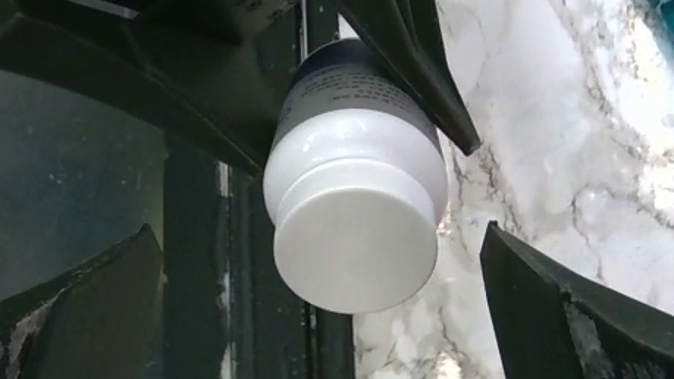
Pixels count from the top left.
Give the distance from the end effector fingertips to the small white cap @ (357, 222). My estimate: 20 mm.
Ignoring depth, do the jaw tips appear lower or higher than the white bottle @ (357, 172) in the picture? In the picture, the jaw tips appear lower than the white bottle @ (357, 172).
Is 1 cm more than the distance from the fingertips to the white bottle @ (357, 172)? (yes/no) no
